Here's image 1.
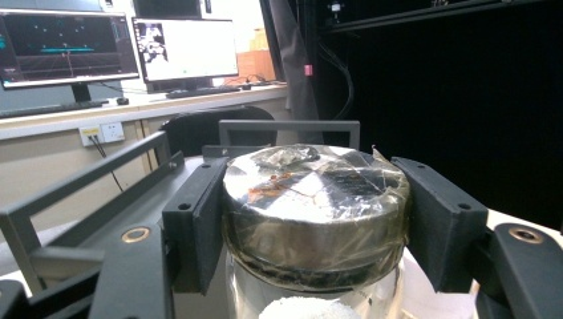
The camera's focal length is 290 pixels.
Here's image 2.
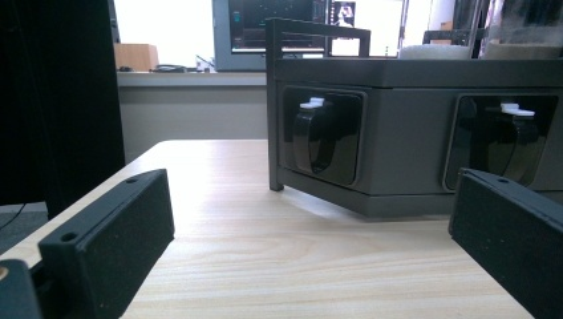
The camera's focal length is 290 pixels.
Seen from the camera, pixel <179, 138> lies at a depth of 1.6 metres.
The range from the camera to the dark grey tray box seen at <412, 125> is 0.2 metres.
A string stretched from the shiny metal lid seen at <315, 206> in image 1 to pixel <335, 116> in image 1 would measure 1.7 metres.
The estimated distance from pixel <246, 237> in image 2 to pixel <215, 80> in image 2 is 1.4 metres.
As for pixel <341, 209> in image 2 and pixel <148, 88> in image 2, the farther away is pixel <148, 88> in image 2.
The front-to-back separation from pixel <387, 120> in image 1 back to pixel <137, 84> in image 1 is 0.3 metres.
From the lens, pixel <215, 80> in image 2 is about 1.5 metres away.
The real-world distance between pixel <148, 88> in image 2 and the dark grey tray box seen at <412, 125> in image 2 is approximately 1.6 metres.
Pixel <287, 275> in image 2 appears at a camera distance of 0.2 metres.
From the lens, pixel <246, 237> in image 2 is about 0.2 metres away.
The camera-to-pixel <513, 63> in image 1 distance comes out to 1.0 metres.
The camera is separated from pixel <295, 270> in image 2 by 0.2 metres.
